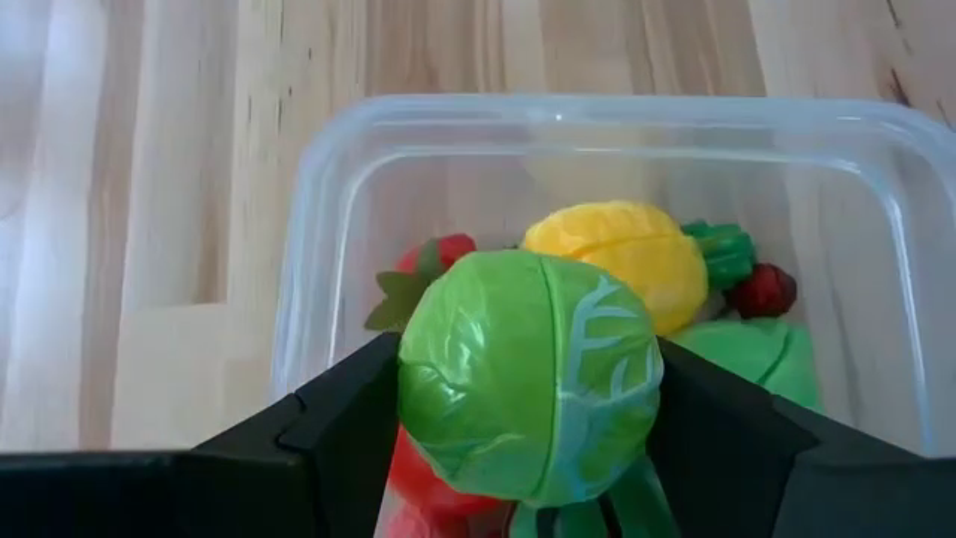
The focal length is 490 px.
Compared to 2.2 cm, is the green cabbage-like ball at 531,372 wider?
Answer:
Yes
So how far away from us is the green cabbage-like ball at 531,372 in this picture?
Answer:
78 mm
